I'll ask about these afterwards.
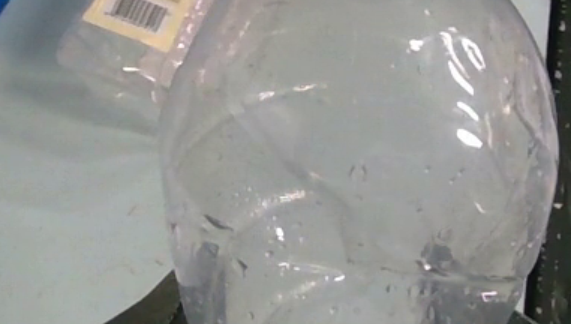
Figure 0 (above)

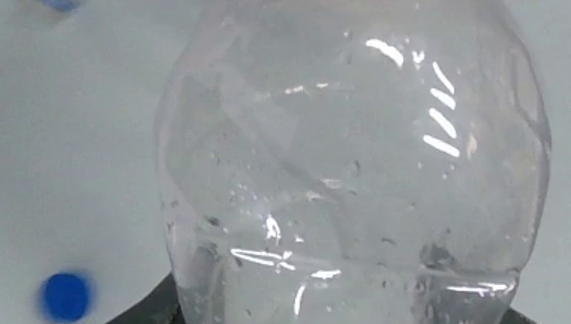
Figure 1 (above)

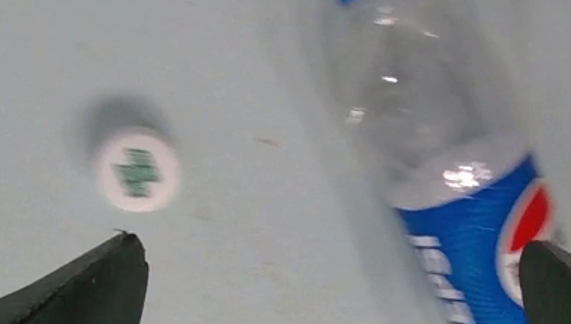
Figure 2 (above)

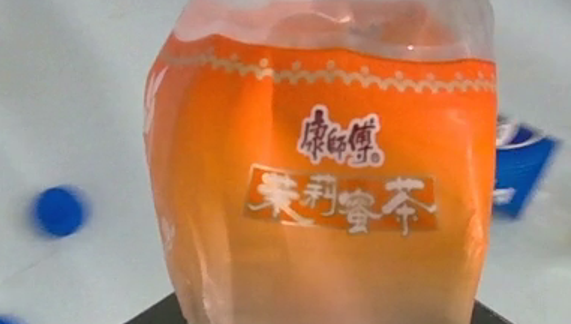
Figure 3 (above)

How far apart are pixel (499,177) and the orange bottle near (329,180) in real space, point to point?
Approx. 31.3 centimeters
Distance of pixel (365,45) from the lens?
Approx. 7.9 centimeters
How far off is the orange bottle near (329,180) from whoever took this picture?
Approx. 7.4 centimeters
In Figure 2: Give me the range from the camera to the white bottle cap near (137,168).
Approx. 23.7 centimeters
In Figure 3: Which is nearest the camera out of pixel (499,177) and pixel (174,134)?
Pixel (174,134)
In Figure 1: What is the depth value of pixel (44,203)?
Approx. 42.9 centimeters
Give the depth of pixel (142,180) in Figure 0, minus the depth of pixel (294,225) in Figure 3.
33.8 centimeters
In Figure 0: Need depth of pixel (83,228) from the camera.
Approx. 41.0 centimeters
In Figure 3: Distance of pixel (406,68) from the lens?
Approx. 7.7 centimeters
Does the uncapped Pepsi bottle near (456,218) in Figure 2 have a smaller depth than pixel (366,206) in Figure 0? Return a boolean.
False
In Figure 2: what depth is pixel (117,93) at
Approx. 23.9 centimeters
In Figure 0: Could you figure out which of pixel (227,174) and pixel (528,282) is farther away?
Pixel (528,282)
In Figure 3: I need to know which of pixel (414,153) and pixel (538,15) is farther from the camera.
Pixel (538,15)
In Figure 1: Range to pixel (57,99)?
Approx. 44.0 centimeters
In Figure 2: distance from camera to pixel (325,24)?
Approx. 25.3 centimeters
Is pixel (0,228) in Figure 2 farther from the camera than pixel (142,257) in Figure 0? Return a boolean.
False
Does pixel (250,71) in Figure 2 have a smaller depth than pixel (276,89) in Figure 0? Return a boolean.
False
